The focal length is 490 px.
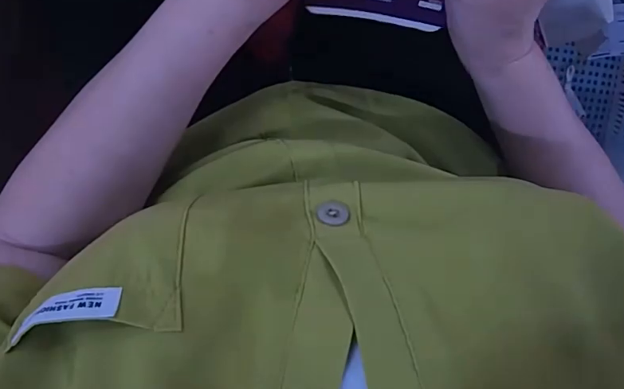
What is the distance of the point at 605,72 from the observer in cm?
99.6

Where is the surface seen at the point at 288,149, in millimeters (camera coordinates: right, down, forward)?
(-13, -24, 258)

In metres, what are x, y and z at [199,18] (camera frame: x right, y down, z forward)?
(-0.054, -0.082, 0.218)

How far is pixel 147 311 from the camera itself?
0.161 meters

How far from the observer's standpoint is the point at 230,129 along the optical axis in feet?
1.004

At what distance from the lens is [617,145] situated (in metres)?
1.018

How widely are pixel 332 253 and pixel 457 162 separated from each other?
16.3 cm

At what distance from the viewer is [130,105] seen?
0.231m

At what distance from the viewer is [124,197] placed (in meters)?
0.237

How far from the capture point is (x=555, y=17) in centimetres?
88.5

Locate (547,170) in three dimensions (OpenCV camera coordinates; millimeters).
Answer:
(147, -10, 284)

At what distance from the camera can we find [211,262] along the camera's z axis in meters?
0.178

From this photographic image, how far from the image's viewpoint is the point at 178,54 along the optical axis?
8.88 inches
